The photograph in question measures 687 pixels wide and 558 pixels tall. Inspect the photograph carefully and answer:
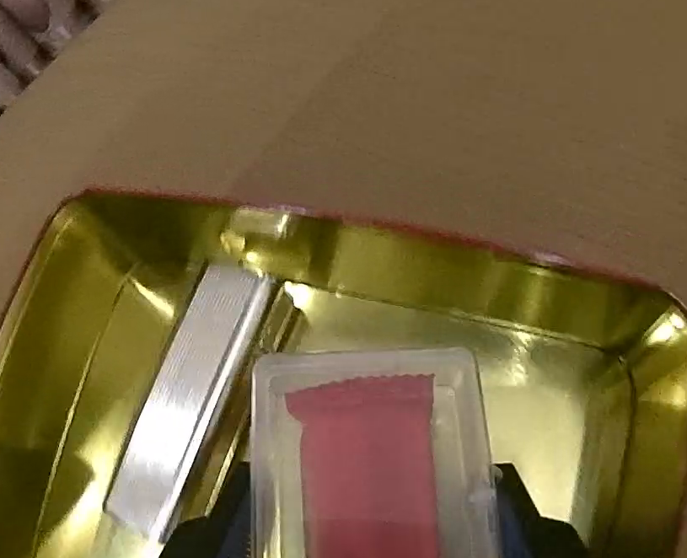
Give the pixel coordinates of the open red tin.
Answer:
(669, 394)

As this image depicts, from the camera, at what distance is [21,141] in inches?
9.17

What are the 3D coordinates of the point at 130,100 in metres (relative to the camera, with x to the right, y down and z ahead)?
(-0.098, -0.083, 0.215)

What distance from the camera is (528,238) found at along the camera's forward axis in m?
0.138

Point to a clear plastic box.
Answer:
(378, 507)

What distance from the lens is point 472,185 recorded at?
0.494 ft

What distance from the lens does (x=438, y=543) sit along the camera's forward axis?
0.095 m

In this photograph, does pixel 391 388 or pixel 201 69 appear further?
pixel 201 69

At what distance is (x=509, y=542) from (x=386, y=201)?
102 millimetres

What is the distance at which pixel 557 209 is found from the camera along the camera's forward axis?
0.459ft

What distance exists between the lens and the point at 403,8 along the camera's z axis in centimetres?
19.8

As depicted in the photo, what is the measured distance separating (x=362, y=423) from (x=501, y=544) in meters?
0.040

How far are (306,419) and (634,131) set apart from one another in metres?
0.133

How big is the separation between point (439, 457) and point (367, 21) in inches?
6.84

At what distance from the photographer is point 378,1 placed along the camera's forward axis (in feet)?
0.671

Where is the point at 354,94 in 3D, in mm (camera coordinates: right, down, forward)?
(3, -66, 179)

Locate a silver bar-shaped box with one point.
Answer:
(189,406)

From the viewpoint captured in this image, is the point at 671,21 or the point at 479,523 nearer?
the point at 479,523

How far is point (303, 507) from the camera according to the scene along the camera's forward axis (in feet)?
0.335

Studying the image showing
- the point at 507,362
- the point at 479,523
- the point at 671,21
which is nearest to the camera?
the point at 479,523
